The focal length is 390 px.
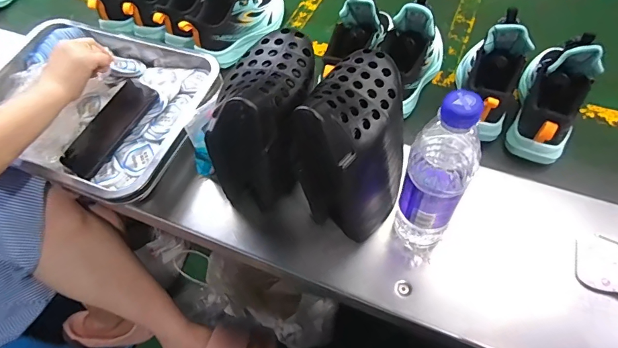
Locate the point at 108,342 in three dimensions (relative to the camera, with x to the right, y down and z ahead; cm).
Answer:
(-47.2, 39.6, 91.9)

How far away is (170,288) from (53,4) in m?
0.713

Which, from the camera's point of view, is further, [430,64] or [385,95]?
[430,64]

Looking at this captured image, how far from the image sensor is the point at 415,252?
0.482m

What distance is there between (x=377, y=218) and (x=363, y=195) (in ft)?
0.215

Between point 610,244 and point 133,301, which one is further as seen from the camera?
point 133,301

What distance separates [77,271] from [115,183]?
0.179m

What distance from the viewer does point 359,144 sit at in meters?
0.377

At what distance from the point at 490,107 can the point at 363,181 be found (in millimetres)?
230

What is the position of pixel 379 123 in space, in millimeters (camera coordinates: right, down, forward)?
(71, -51, 396)

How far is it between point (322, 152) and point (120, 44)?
468mm

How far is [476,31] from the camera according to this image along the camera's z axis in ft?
2.348

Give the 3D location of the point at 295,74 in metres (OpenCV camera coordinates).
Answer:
(-0.014, -0.101, 0.399)

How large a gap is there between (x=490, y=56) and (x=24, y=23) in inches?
34.87

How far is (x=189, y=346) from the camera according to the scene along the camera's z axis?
27.31 inches

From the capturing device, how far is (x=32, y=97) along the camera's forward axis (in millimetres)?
502

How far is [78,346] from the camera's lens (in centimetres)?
85.6

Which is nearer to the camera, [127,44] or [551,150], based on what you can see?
[551,150]

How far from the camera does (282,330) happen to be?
3.083 ft

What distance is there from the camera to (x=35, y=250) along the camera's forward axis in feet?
1.879

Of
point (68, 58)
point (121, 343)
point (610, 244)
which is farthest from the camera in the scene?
point (121, 343)

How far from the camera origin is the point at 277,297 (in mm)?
1016

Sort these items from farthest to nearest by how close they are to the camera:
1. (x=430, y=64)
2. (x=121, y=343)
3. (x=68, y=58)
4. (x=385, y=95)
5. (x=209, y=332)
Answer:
(x=121, y=343)
(x=209, y=332)
(x=430, y=64)
(x=68, y=58)
(x=385, y=95)
